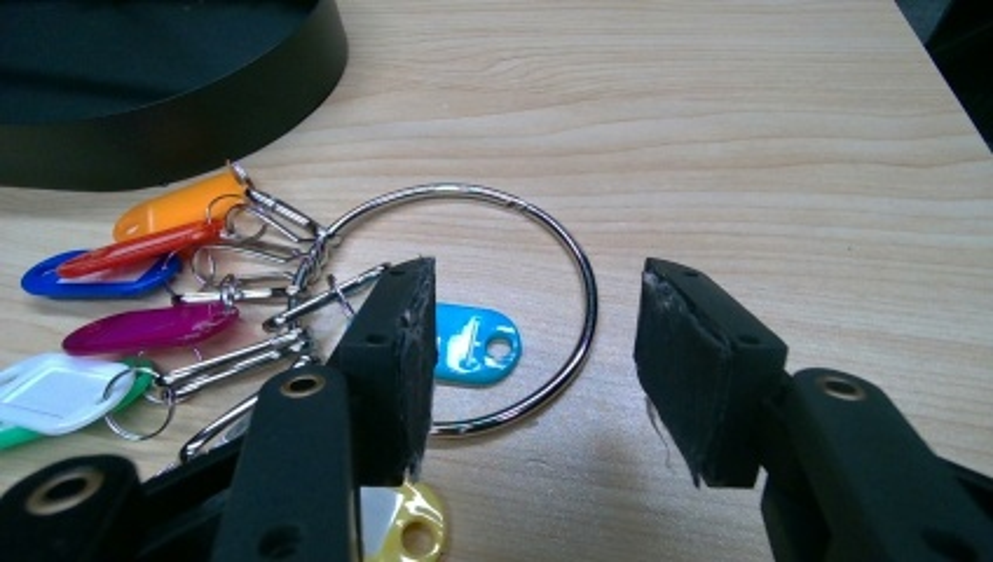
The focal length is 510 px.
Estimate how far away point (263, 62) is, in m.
0.18
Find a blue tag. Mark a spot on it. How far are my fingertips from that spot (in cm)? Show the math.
Where the fingertips would meet: pixel (536, 310), depth: about 11.2 cm
Blue tag: pixel (474, 343), depth: about 13.4 cm
Forward = object depth - fingertip depth = 13.4 - 11.2 = 2.2 cm
Right of the fingertips: about -1.4 cm
Down from the fingertips: about 1.0 cm
Distance = sqrt(forward^2 + right^2 + down^2) = sqrt(2.2^2 + (-1.4)^2 + 1.0^2) = 2.8 cm
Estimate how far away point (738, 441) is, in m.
0.07
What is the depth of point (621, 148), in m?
0.18
